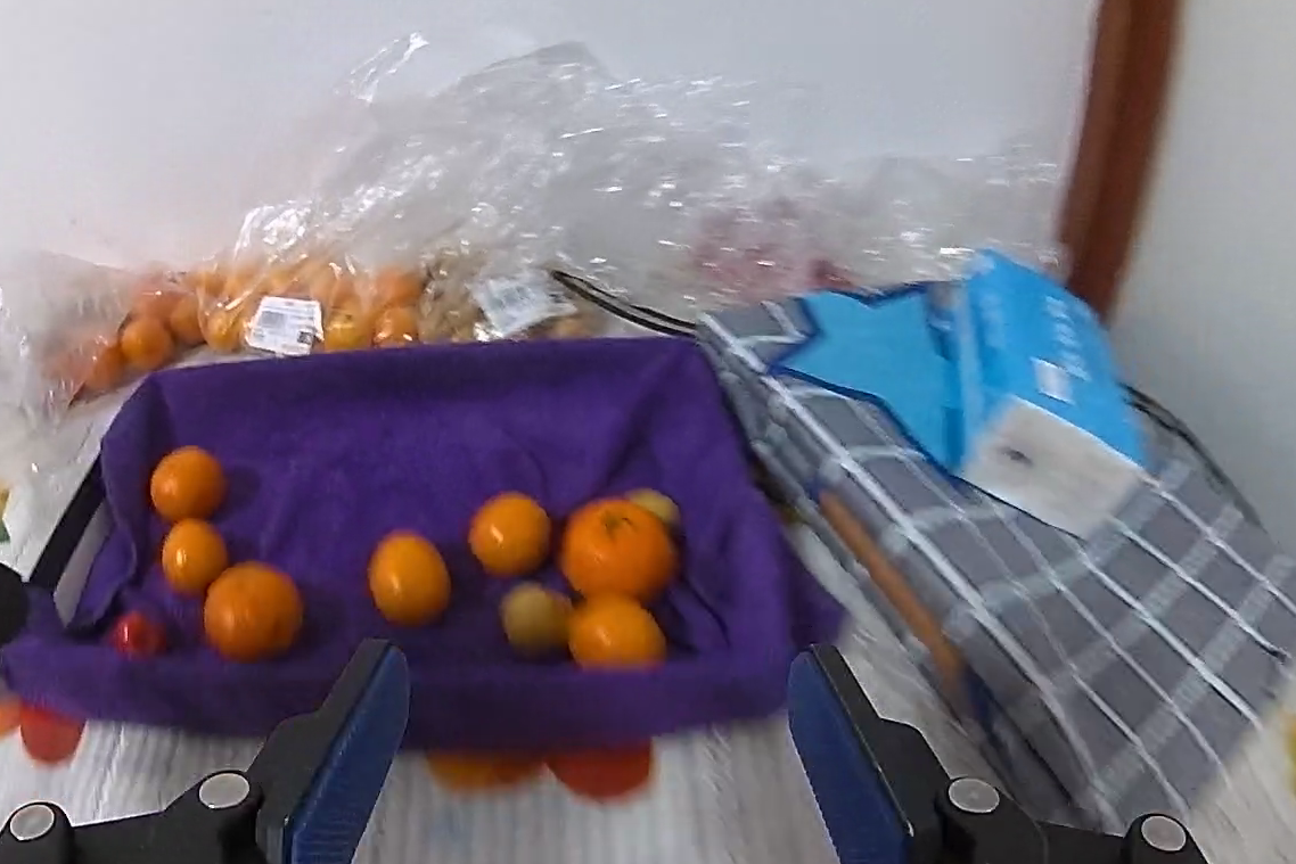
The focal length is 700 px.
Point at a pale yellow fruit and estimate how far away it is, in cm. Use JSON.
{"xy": [534, 616], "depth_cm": 25.6}
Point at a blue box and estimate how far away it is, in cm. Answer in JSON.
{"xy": [1041, 394], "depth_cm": 26.6}
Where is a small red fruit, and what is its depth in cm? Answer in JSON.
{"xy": [141, 633], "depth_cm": 24.2}
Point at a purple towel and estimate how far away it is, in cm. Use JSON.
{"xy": [449, 403], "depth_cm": 38.1}
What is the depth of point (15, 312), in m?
0.298
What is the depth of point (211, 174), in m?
0.447
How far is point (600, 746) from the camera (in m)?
0.243
